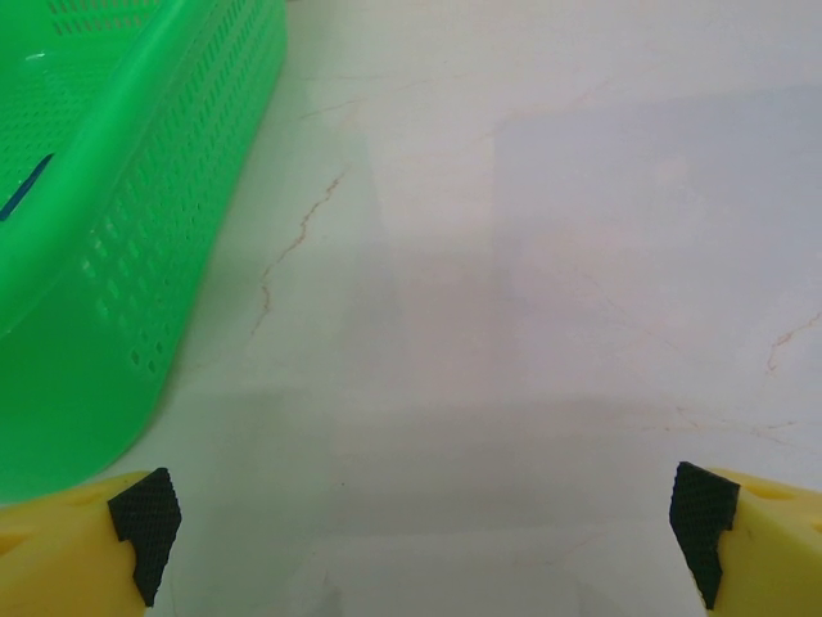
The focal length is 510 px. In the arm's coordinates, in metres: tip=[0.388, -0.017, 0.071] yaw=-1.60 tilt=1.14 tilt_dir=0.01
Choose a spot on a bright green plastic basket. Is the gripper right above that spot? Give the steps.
Bright green plastic basket: at (130, 193)
Going straight down, the gripper lands at: (438, 568)
Gap right in the picture ≈ -0.081 m
Gap up in the picture ≈ 0.083 m
Picture right, in the arm's axes = (cos(yaw), sin(yaw)) = (cos(-1.60), sin(-1.60)) = (-0.029, -1.000)
Picture up, in the arm's axes = (-sin(yaw), cos(yaw)) = (1.000, -0.029)
Move = gap right · picture right + gap up · picture up = -0.081 · (-0.029, -1.000) + 0.083 · (1.000, -0.029) = (0.085, 0.079) m
Target = tip + move = (0.388, -0.017) + (0.085, 0.079) = (0.473, 0.062) m
Length of the move = √(0.085² + 0.079²) = 0.116 m
Lined up (within 0.02 m)? 0.116 ≥ 0.02, so no
